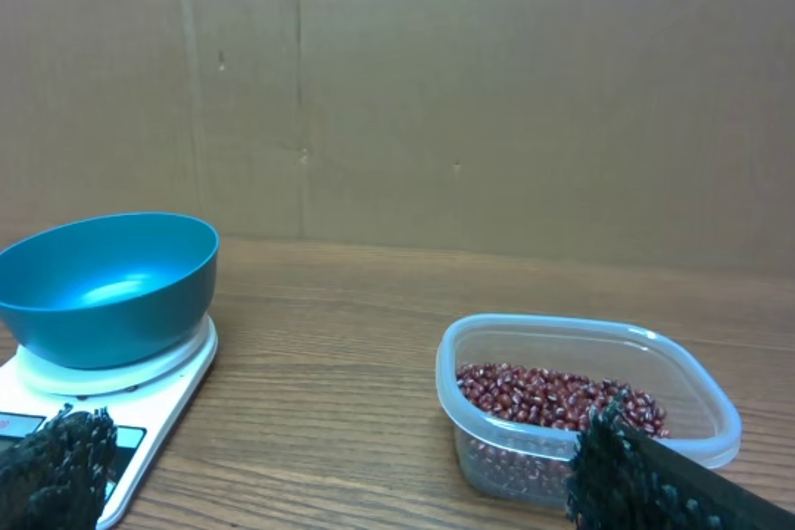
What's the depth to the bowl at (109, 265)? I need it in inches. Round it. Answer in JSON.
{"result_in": 17}
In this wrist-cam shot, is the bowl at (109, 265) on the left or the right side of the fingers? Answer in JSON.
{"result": "left"}
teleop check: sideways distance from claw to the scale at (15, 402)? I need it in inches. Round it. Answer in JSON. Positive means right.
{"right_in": -9}
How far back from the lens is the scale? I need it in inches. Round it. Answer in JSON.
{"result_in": 13}
